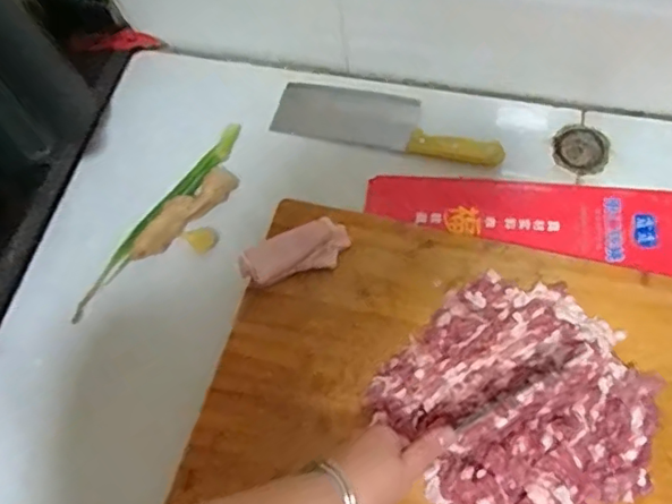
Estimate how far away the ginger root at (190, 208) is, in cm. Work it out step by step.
Opposite edges: (128, 257), (232, 172)
True size ≈ 15.1 cm
Size in pixels = √((232 − 128)² + (257 − 172)²) = 134 px
Focal length ≈ 660 px
Depth = focal length × true size ÷ size in pixels = 660 × 15.1 ÷ 134 = 74.4 cm
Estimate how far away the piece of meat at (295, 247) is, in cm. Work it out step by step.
Opposite edges: (241, 274), (348, 235)
True size ≈ 12.0 cm
Size in pixels = √((348 − 241)² + (274 − 235)²) = 114 px
Depth = focal length × true size ÷ size in pixels = 660 × 12.0 ÷ 114 = 69.5 cm
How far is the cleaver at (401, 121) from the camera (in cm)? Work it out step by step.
Opposite edges: (275, 113), (505, 152)
True size ≈ 28.1 cm
Size in pixels = √((505 − 275)² + (152 − 113)²) = 233 px
Depth = focal length × true size ÷ size in pixels = 660 × 28.1 ÷ 233 = 79.6 cm
